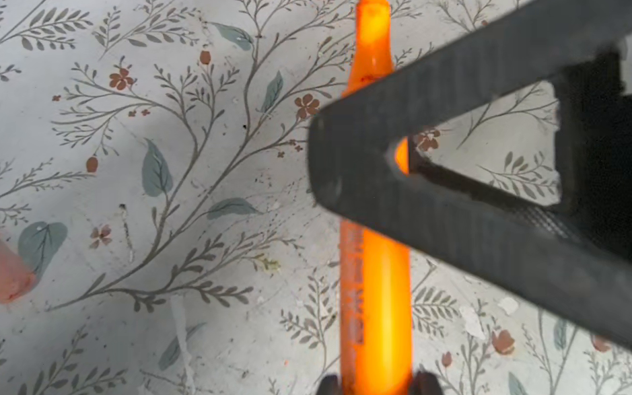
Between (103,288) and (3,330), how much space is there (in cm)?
4.0

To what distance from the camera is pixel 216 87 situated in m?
0.275

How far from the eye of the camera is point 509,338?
23.6cm

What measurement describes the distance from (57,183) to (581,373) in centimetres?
28.4

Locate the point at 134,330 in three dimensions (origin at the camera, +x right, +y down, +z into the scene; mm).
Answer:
(-80, 55, 227)

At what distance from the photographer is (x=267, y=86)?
278mm

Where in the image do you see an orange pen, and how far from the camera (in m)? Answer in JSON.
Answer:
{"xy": [373, 296], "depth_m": 0.092}

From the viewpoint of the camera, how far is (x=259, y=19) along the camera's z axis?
0.970ft

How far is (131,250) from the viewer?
240 mm

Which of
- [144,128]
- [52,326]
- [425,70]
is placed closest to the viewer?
[425,70]

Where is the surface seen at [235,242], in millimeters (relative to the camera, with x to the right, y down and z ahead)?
(-39, 20, 244)

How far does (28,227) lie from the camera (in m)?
0.240

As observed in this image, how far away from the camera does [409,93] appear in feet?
0.225

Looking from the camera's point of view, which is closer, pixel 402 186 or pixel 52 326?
pixel 402 186

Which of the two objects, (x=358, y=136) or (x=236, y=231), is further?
(x=236, y=231)

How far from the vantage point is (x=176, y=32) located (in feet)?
0.940

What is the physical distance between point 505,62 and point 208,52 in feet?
0.822

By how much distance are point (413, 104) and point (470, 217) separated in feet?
0.060
